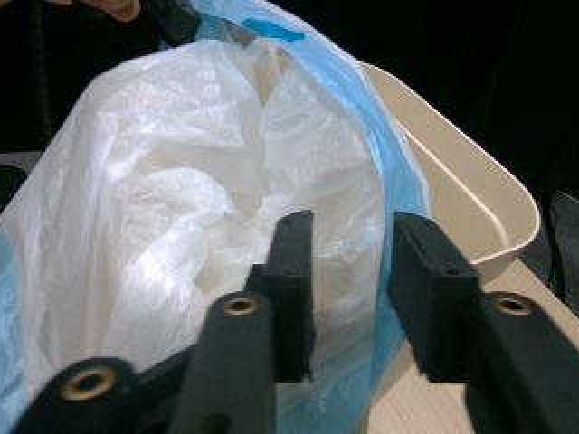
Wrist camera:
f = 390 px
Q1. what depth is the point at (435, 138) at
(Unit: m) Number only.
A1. 0.22

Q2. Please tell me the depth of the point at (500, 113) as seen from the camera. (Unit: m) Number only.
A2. 1.61

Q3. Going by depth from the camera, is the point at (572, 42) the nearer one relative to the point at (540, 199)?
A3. yes

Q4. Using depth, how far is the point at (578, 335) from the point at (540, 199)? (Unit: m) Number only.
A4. 1.54

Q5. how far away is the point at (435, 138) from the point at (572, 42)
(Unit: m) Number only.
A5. 1.51

